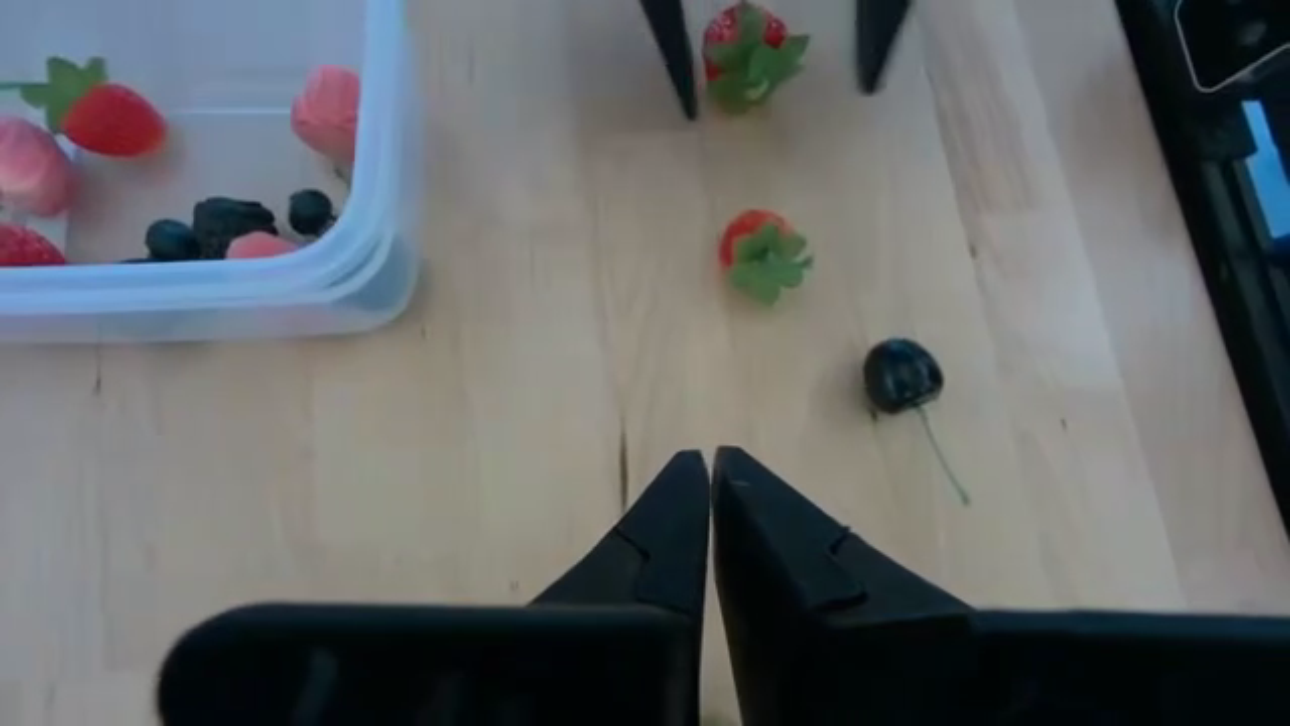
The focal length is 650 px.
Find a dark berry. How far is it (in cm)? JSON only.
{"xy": [172, 240], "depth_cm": 20.6}
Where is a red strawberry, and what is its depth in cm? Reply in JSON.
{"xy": [29, 251], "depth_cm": 19.4}
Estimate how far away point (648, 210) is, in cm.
23.7
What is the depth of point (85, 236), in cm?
21.7
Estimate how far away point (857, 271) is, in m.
0.237
